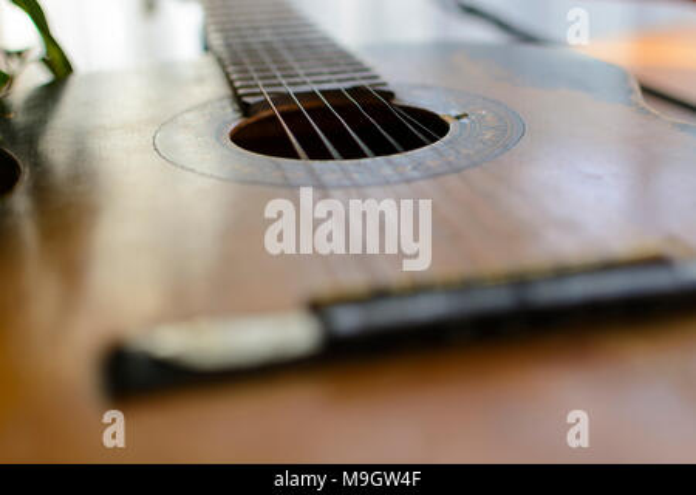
How far back from the lens is the sound hole seen at [336, 132] in centimeters? Answer: The sound hole seen at [336, 132] appears at a camera distance of 44.9cm.
In the real world, how long is the sound hole seen at [336, 132] in centimeters? Answer: At full length, the sound hole seen at [336, 132] measures close to 8.5cm.
